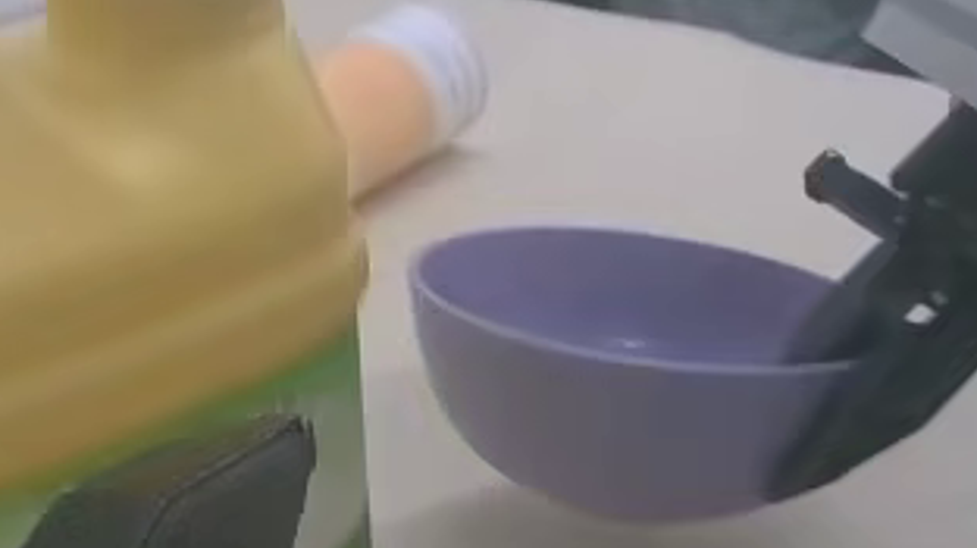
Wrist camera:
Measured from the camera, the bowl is 28 cm away.
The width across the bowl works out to 10 cm.
